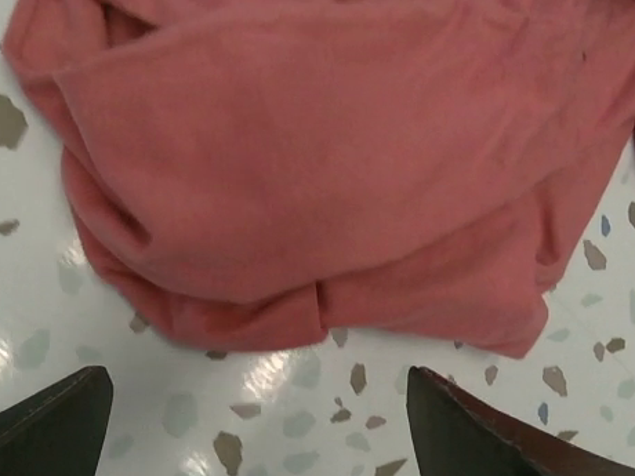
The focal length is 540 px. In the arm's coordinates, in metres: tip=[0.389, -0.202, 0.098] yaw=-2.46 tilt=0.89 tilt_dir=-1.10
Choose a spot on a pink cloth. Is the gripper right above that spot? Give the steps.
Pink cloth: at (319, 142)
Going straight down, the gripper lands at: (219, 352)
Gap right in the picture ≈ 0.031 m
Gap up in the picture ≈ 0.078 m
Picture right, in the arm's axes = (cos(yaw), sin(yaw)) = (cos(-2.46), sin(-2.46)) = (-0.777, -0.630)
Picture up, in the arm's axes = (-sin(yaw), cos(yaw)) = (0.630, -0.777)
Move = gap right × picture right + gap up × picture up = 0.031 × (-0.777, -0.630) + 0.078 × (0.630, -0.777) = (0.025, -0.080) m
Target = tip + move = (0.389, -0.202) + (0.025, -0.080) = (0.414, -0.282) m
Distance to move = √(0.025² + (-0.080)²) = 0.084 m
Lined up (within 0.02 m)? 0.084 ≥ 0.02, so no
